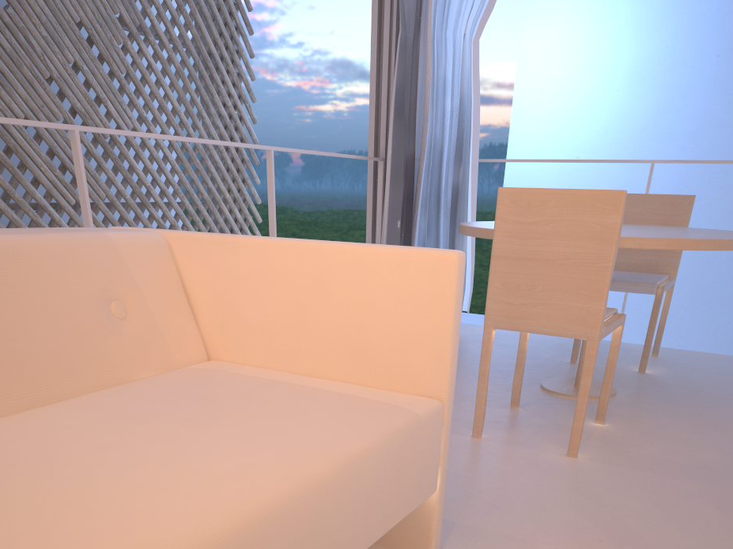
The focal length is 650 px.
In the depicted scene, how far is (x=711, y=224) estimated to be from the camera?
7.49 metres

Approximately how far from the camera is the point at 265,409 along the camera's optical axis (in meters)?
0.61

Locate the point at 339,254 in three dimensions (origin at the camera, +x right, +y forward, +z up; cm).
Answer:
(-3, 75, 2)

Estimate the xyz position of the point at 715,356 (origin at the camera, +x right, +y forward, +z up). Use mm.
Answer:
(1005, 1932, -224)

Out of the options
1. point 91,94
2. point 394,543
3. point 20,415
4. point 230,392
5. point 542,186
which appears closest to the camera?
point 20,415

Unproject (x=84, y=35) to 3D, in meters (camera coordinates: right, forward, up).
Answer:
(-1.74, 4.87, 1.36)

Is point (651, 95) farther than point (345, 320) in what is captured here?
Yes

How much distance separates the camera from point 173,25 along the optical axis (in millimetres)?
4110

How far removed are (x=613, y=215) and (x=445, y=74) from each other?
1.25 meters

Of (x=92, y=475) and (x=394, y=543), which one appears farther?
(x=394, y=543)

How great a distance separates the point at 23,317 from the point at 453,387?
1.43 ft

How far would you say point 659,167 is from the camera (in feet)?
25.4

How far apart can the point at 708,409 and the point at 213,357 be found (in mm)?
1091

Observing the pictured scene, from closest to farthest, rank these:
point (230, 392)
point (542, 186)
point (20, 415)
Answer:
point (20, 415), point (230, 392), point (542, 186)

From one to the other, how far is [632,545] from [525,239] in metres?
0.52

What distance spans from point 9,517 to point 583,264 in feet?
2.96

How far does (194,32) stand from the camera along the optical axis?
13.7 ft

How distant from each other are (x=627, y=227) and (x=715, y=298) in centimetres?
666

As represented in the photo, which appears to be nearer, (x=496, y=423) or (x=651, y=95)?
(x=496, y=423)

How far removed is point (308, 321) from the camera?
781 millimetres

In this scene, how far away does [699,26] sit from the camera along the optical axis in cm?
756

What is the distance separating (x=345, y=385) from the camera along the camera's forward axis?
0.74 m

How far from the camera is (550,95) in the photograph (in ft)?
27.2
